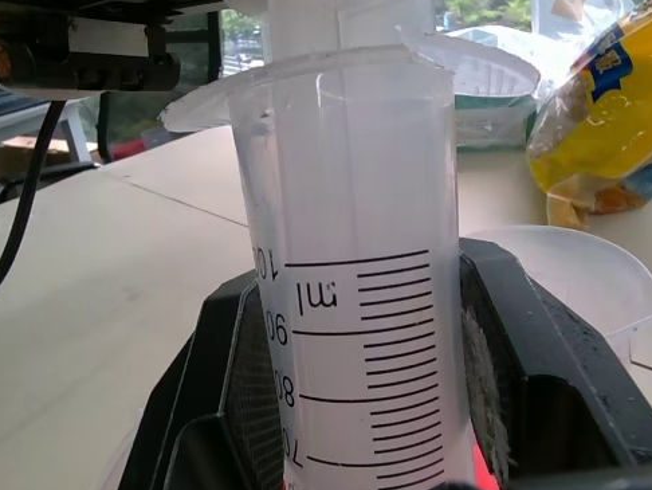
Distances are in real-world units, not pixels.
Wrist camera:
Going straight from point (266,267) to point (372,269) covers 0.7 inches.
Point (372,269) has a depth from the camera of 3.1 inches.
The range from the camera to point (70,415) is 10.1 inches.
